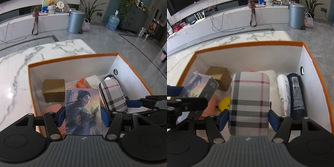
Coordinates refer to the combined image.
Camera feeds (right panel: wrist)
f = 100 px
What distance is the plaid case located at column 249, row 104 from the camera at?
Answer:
Depth: 13.4 centimetres.
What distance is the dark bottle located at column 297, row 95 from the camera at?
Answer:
Depth: 21.9 centimetres.
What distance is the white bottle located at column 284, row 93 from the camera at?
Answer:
Depth: 20.2 centimetres.
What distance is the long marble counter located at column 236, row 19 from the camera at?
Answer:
Depth: 138.0 centimetres.
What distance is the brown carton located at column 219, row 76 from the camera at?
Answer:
Depth: 25.4 centimetres.
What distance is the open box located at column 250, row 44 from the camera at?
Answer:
Depth: 22.8 centimetres.
